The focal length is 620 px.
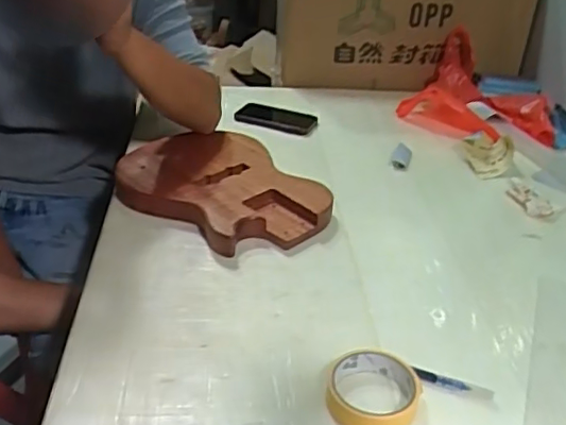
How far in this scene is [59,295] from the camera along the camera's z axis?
36.26 inches

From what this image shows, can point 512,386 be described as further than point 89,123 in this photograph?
No

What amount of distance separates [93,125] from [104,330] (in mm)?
529

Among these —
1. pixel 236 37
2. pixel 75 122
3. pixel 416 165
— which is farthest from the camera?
pixel 236 37

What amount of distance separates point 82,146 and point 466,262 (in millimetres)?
679

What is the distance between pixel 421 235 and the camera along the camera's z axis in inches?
31.76

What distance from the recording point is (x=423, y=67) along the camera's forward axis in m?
1.225

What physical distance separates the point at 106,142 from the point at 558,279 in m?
0.765

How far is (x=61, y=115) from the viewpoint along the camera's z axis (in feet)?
3.464

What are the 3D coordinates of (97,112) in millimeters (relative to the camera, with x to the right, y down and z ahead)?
(-318, -172, 1061)

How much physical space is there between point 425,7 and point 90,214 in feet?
2.333

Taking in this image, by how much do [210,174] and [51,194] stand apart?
38.1 centimetres

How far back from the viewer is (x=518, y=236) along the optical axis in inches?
32.75

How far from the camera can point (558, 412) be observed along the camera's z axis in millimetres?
577

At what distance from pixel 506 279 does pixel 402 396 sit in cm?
23.8

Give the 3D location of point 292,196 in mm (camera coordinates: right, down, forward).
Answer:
(13, -22, 815)

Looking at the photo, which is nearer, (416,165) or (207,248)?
(207,248)

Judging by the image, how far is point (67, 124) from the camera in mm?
1058

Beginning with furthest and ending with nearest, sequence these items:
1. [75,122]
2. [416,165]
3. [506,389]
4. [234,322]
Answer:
[75,122], [416,165], [234,322], [506,389]

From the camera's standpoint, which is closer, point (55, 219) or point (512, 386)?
point (512, 386)

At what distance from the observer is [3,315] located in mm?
873

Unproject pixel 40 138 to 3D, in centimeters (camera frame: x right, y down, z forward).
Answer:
(-41.2, -12.6, 105.6)

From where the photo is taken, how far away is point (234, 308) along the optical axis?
677 mm
